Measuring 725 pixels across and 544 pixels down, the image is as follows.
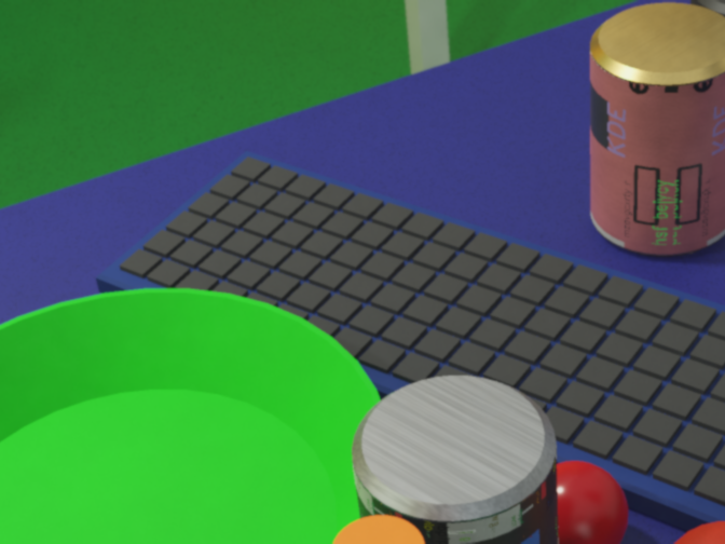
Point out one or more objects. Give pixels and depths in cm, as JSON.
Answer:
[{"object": "can", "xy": [665, 127], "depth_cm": 77.1}, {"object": "keyboard", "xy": [517, 322], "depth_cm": 77.0}, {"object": "ball", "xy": [589, 505], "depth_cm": 64.5}]

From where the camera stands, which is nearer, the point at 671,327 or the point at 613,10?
the point at 671,327

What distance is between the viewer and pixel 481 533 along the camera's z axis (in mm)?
560

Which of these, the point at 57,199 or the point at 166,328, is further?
the point at 57,199

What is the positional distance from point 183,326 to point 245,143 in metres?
0.204

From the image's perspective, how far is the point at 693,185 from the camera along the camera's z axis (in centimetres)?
79.3

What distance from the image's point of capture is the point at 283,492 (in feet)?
2.341

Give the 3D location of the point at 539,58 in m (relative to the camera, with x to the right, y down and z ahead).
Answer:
(0.109, -0.130, 0.986)

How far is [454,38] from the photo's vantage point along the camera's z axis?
8.117ft

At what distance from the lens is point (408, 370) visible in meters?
0.750

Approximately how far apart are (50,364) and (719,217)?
0.341 meters

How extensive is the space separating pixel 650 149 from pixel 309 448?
0.220 meters

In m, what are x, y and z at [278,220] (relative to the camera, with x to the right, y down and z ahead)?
(-0.044, -0.027, 0.852)

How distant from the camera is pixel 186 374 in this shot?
772mm

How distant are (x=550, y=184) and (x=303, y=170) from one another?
13.6cm

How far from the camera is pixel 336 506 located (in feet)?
2.309

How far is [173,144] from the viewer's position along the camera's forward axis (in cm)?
231.6
